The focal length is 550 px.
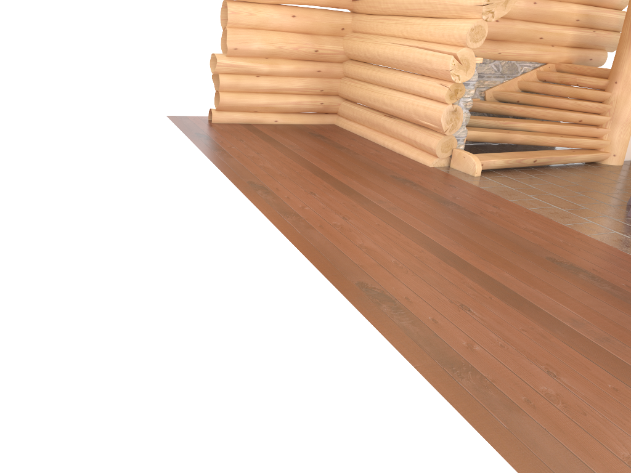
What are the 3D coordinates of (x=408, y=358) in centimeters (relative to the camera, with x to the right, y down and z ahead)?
(55, 72, 322)

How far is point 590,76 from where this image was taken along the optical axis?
30.1ft

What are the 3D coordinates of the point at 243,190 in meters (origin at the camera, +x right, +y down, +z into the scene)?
(-0.78, -0.50, 5.97)

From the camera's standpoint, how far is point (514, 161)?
781 centimetres

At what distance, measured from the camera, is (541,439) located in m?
2.67

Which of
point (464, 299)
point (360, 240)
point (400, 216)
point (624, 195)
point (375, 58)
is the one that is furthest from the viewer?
point (375, 58)

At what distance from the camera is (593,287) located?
173 inches

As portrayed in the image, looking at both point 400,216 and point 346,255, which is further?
point 400,216

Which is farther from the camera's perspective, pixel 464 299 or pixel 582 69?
pixel 582 69

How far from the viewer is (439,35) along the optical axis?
7.51 m

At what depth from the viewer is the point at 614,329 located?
12.3 feet

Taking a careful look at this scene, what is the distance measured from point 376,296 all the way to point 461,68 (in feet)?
14.9

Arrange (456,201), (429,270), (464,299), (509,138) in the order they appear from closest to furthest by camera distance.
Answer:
1. (464,299)
2. (429,270)
3. (456,201)
4. (509,138)

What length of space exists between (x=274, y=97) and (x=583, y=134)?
17.0 ft

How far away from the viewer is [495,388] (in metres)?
3.02

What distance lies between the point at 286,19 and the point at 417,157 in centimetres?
341

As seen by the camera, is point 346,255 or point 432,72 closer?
point 346,255

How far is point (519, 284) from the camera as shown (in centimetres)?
432

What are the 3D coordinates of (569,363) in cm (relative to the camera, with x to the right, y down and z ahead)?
(154, 77, 332)

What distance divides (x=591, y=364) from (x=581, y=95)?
695 centimetres

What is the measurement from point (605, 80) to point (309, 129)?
487 cm

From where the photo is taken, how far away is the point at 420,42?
7.91 metres

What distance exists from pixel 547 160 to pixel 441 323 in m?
5.51
